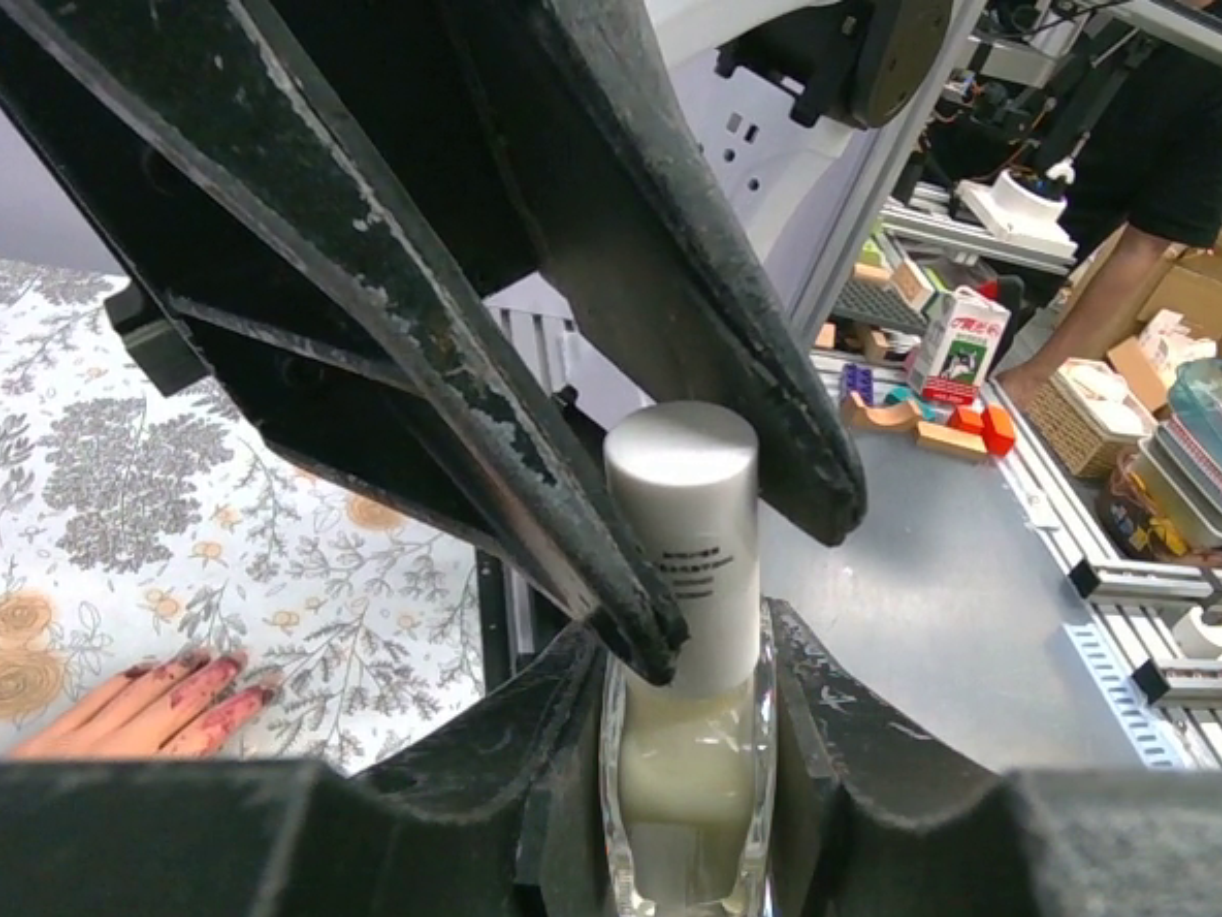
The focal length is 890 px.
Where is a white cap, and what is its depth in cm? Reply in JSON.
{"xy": [684, 449], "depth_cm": 8.9}
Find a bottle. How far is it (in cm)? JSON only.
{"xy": [690, 728], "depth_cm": 10.1}
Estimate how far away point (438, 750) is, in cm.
8.5
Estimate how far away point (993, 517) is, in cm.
84.2
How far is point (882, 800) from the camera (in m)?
0.071
